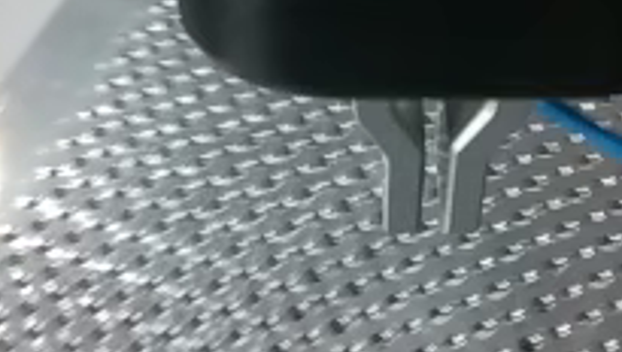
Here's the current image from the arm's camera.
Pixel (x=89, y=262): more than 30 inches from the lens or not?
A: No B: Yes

A

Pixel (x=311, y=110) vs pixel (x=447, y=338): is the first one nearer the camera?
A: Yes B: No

B

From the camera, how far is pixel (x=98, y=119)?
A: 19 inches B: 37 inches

A

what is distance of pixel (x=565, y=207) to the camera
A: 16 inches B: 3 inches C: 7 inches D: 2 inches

A

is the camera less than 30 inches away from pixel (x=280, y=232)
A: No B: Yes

B

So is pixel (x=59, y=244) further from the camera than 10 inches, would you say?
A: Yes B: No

A

